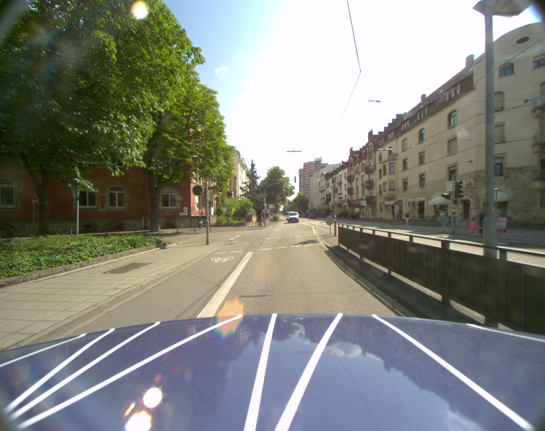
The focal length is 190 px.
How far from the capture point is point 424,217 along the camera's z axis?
27.0 metres

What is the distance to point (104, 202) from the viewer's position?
18.2 metres

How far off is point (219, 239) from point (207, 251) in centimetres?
402

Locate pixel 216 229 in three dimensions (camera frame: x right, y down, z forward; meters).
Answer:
(-5.90, 1.51, 20.59)

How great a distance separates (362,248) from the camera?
220 inches

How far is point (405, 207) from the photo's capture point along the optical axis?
33079 mm

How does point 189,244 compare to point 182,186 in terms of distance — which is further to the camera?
point 182,186

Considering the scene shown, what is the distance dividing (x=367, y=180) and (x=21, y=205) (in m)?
53.1

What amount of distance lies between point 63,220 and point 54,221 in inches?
18.2

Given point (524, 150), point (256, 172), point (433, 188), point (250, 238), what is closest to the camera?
point (250, 238)

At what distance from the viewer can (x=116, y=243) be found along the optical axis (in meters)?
7.73

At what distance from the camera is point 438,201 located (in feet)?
83.1

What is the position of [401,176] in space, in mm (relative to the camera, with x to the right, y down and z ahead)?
(22836, -6888, 34019)

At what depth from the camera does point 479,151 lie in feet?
69.5

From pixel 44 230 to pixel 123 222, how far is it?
5.47 m

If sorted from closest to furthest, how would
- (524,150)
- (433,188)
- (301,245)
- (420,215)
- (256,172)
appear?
(301,245)
(524,150)
(433,188)
(420,215)
(256,172)

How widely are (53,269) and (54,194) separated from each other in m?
16.6

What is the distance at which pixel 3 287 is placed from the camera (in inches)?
163

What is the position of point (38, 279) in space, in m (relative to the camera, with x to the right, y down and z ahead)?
(-5.54, 1.51, 4.68)

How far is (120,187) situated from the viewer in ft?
62.1

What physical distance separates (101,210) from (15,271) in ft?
55.2

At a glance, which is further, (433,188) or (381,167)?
(381,167)
